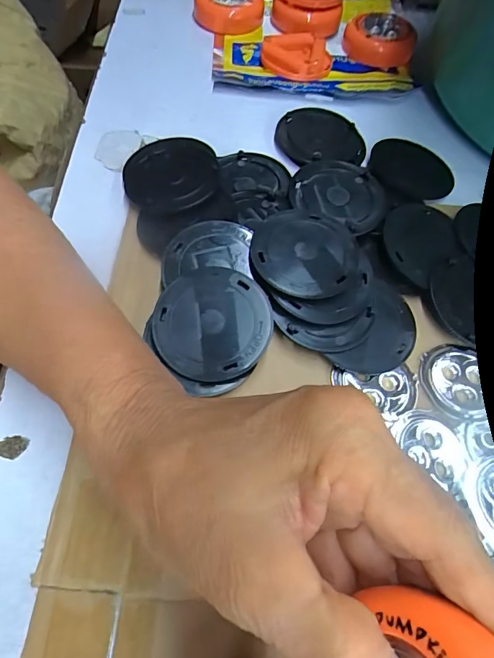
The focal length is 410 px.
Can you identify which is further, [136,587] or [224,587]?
[136,587]

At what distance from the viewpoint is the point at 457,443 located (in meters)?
0.224

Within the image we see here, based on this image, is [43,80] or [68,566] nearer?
[68,566]

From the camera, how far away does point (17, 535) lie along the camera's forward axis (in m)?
0.194

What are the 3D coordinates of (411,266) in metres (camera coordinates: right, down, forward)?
(0.105, -0.040, 0.264)

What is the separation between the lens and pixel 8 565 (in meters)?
0.188

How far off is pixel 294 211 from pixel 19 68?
60.7 centimetres

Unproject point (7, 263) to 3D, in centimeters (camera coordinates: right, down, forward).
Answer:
(-10.8, -3.0, 18.7)

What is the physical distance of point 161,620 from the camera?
0.182m

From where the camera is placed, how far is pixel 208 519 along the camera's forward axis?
0.116 m

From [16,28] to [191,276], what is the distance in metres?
0.665

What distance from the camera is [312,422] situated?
0.402 ft

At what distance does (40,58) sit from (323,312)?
683 millimetres

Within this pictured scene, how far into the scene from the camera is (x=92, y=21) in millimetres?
1024

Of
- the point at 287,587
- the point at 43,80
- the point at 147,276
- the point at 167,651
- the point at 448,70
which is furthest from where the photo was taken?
the point at 43,80

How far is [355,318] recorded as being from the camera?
244 millimetres

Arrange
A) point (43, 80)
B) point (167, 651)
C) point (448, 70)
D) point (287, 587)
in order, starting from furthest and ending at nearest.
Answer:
point (43, 80) → point (448, 70) → point (167, 651) → point (287, 587)

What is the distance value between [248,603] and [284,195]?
24.4cm

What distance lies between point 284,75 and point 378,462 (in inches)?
14.36

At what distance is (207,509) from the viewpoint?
0.383 feet

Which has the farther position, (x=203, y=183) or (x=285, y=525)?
(x=203, y=183)

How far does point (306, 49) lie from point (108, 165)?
0.231 meters

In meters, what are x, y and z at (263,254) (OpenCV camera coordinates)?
(0.010, -0.045, 0.249)
